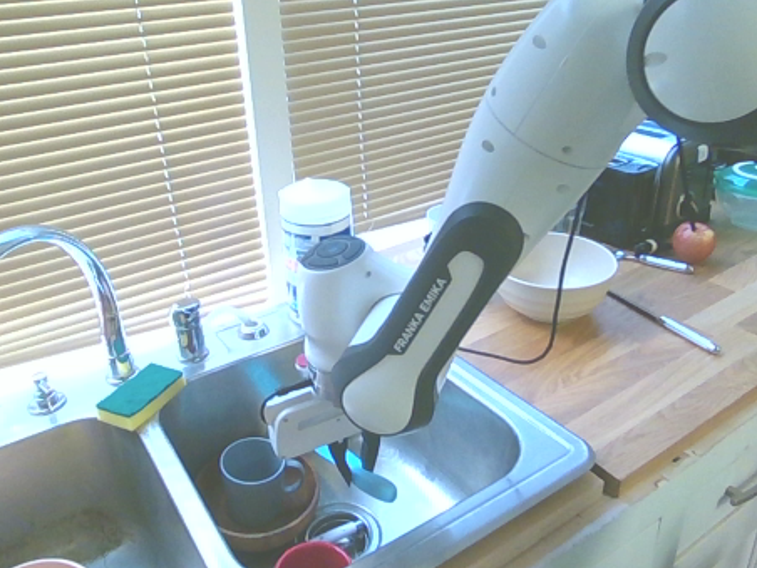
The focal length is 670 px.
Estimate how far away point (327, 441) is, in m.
0.780
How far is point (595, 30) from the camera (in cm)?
43.8
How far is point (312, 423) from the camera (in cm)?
76.1
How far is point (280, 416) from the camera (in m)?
0.734
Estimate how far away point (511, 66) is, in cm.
48.6
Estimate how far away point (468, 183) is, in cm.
51.5
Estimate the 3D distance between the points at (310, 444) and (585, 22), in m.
0.543
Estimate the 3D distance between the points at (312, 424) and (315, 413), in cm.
1.8
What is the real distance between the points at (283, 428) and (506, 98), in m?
0.445
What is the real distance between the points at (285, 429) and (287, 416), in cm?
1.9
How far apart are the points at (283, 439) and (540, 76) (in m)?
0.489
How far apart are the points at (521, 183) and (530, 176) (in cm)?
0.8
